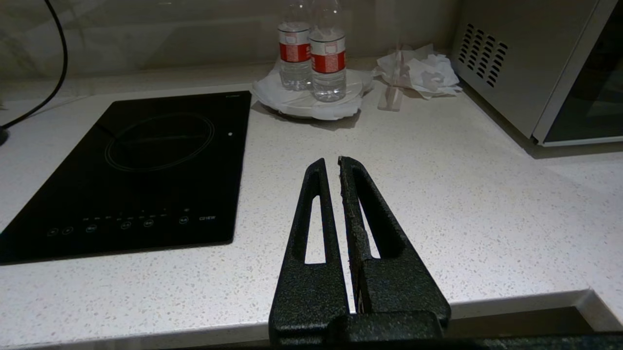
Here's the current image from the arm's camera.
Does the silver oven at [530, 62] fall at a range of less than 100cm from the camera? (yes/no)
Yes
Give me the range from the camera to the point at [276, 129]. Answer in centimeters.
60
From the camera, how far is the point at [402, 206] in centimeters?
43
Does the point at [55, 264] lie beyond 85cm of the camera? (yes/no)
No
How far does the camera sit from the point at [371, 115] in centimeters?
63
